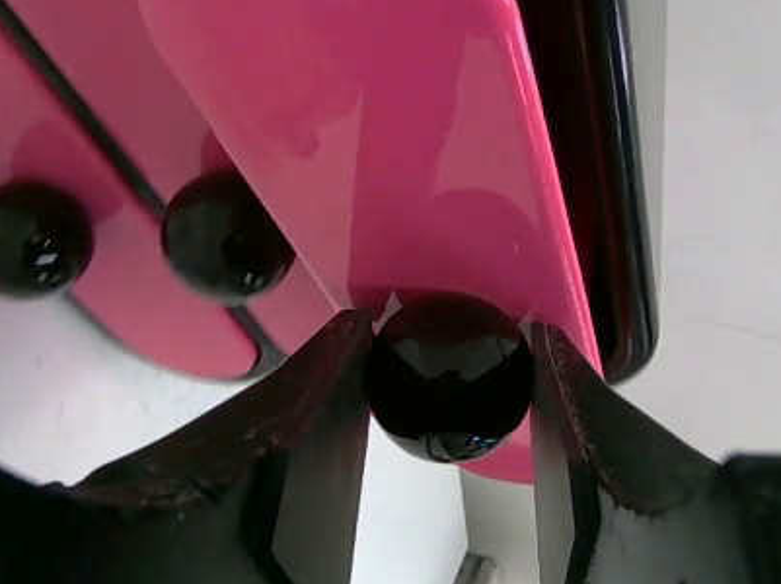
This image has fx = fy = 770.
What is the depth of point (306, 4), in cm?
9.4
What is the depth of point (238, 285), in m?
0.180
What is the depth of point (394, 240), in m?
0.133
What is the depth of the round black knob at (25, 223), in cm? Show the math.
Physical size: about 2.9 cm
Edge pixels: (25, 182), (25, 296)
Apparent size = 296 - 182 = 114 px
Depth = focal length * physical size / apparent size = 770 * 2.9 / 114 = 19.6 cm
